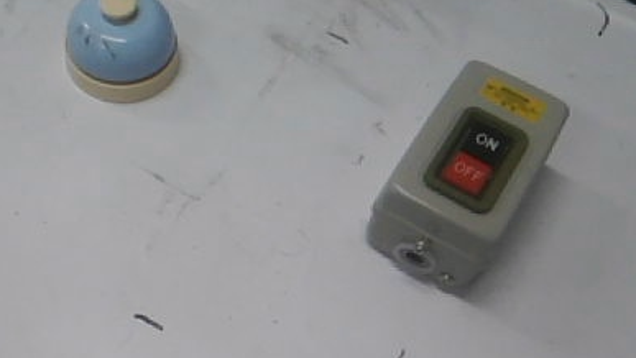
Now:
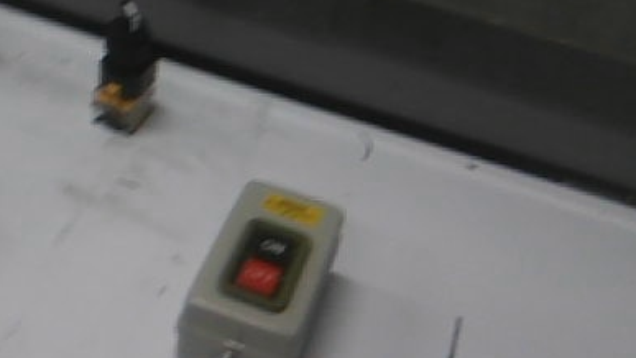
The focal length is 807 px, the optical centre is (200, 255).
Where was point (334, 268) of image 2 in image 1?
[545, 163]
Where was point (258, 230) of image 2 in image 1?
[474, 121]
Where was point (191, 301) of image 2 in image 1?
[391, 186]
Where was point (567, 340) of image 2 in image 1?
out of view
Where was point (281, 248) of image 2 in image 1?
[495, 144]
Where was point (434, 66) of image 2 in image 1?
out of view
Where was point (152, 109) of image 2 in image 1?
out of view
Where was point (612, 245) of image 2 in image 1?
out of view
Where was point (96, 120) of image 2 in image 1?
out of view
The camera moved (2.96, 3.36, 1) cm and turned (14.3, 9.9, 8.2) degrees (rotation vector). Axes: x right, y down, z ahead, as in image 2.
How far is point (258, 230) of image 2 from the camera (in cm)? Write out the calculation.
Same point in image 1: (474, 121)
Lens distortion: small
Without the rotation = (474, 121) rotated by (-14.3, -9.9, -8.2) degrees = (316, 299)
Parallax in y = 299 - 230 = 69 px
Pixels from centre = 299 - 255 = 44 px
Depth = (focal length * move down - pixels from centre * move ahead) / parallax = (807 * 3.36 - 44 * 1) / 69 = (2711.52 - 44) / 69 = 2667.52 / 69 = 38.7 cm
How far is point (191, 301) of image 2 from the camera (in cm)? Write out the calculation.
Same point in image 1: (391, 186)
Lens distortion: small
Without the rotation = (391, 186) rotated by (-14.3, -9.9, -8.2) degrees = (252, 371)
Parallax in y = 371 - 301 = 70 px
Pixels from centre = 371 - 255 = 116 px
Depth = (focal length * move down - pixels from centre * move ahead) / parallax = (807 * 3.36 - 116 * 1) / 70 = (2711.52 - 116) / 70 = 2595.52 / 70 = 37.1 cm
